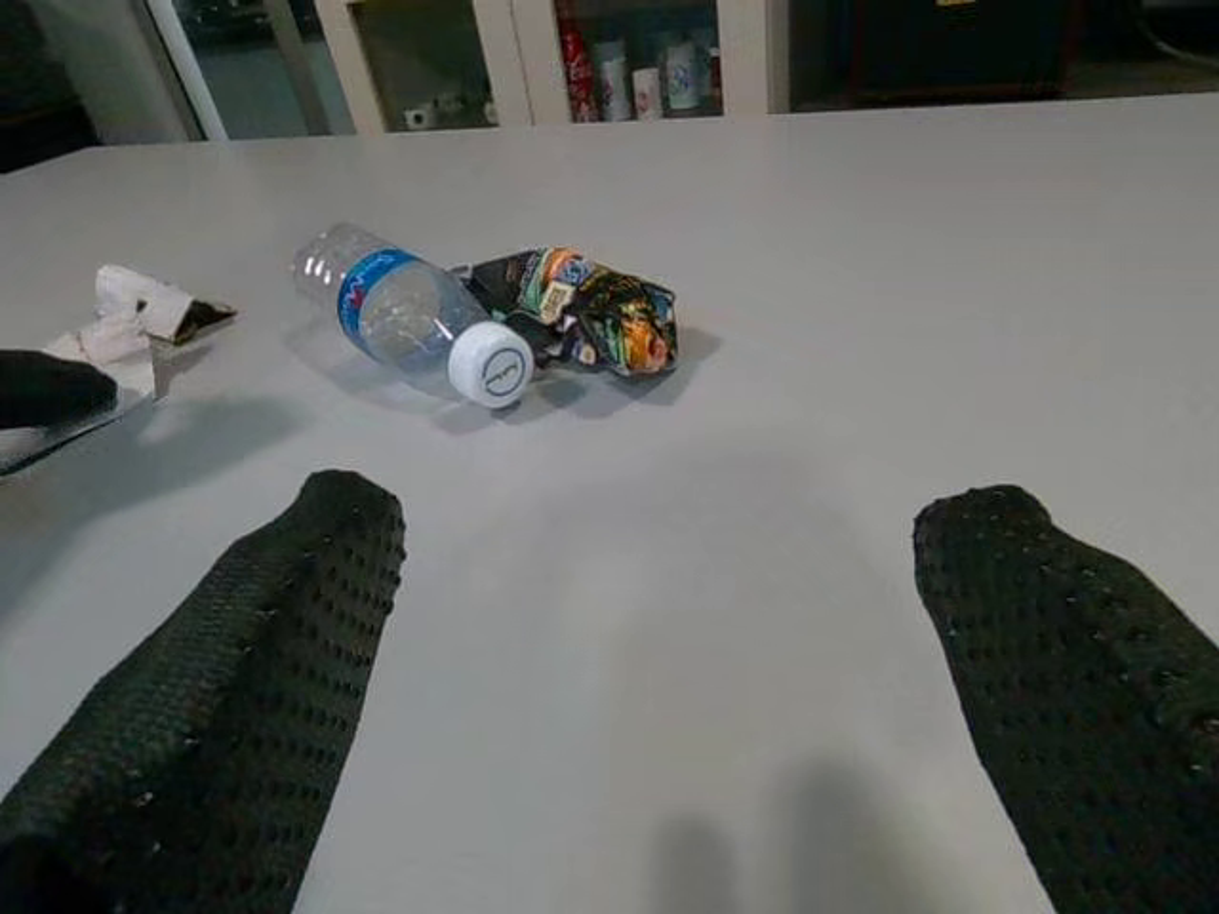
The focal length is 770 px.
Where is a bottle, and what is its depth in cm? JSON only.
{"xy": [408, 313], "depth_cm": 31.2}
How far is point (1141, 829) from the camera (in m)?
0.060
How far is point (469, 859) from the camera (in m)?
0.158
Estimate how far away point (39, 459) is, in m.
0.332
